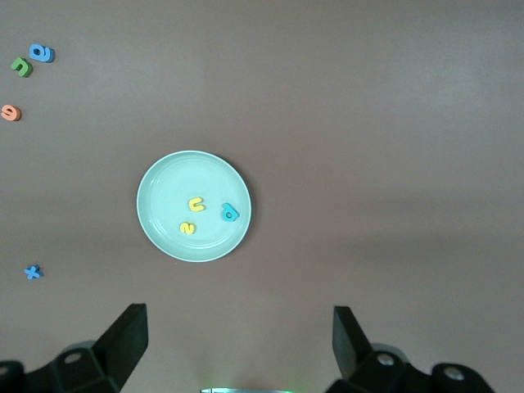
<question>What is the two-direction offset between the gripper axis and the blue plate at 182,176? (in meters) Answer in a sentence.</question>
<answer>Move the gripper 0.127 m to the left and 0.051 m up.</answer>
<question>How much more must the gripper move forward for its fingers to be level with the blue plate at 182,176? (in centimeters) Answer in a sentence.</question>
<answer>The forward distance from the fingertips along the tool axis to the blue plate at 182,176 is 40.0 cm.</answer>
